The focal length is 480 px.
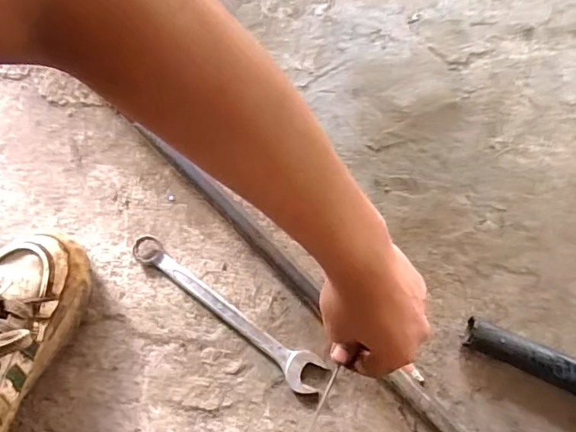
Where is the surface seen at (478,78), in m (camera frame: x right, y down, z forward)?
(0.245, -0.177, 0.612)

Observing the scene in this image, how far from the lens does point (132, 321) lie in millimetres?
510

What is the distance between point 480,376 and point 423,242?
5.84 inches

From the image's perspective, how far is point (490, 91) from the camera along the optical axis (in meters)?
0.602

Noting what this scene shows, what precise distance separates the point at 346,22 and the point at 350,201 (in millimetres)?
454

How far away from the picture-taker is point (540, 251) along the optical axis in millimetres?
520

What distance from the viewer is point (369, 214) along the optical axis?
28.5cm

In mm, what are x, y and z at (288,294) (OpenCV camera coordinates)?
(0, 85, 510)

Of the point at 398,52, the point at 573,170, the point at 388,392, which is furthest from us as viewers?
the point at 398,52

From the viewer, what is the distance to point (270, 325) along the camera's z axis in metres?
0.501

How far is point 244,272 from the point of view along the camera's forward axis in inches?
20.61

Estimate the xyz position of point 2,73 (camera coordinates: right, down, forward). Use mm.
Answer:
(-376, -188, 626)

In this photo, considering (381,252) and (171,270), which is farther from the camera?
(171,270)

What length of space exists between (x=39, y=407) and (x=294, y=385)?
0.865 ft

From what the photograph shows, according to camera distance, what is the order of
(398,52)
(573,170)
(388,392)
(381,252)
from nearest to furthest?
(381,252)
(388,392)
(573,170)
(398,52)

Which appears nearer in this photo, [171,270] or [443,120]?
[171,270]

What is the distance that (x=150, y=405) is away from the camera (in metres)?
0.482

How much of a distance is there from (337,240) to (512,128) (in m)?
0.401

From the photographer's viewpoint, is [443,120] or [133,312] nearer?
[133,312]

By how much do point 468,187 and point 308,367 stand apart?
27.4 cm

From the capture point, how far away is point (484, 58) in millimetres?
624

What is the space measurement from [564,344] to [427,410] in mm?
166

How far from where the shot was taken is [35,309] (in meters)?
0.460
